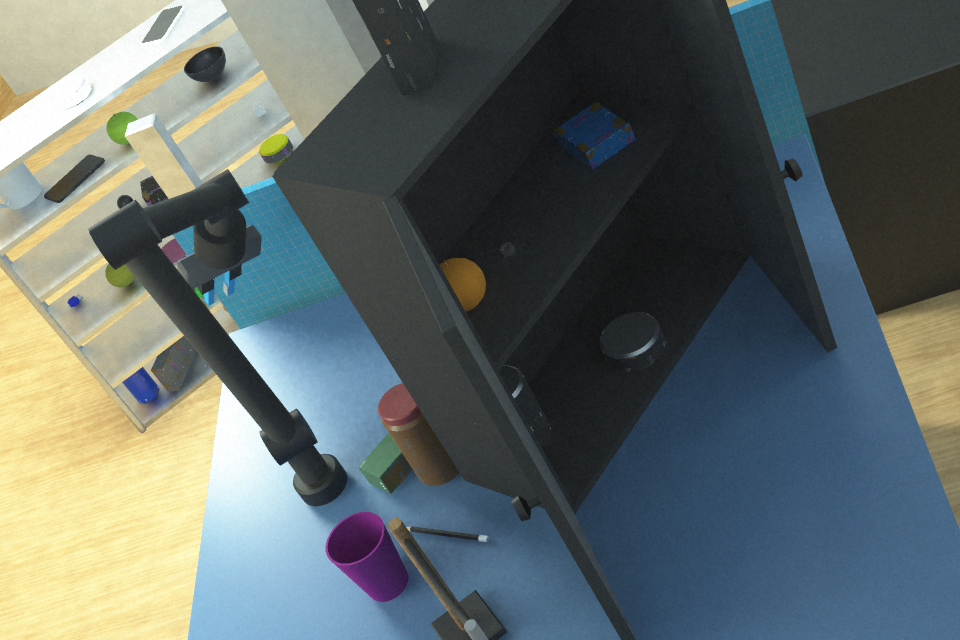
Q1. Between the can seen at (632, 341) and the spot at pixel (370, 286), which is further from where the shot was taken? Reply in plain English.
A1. the can seen at (632, 341)

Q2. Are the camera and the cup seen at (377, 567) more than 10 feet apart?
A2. No.

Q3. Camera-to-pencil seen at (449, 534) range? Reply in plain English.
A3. 5.9 feet.

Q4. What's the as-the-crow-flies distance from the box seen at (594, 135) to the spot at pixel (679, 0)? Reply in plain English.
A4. I'd say 0.8 feet.

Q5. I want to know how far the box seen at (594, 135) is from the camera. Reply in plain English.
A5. The box seen at (594, 135) sits about 5.8 feet away.

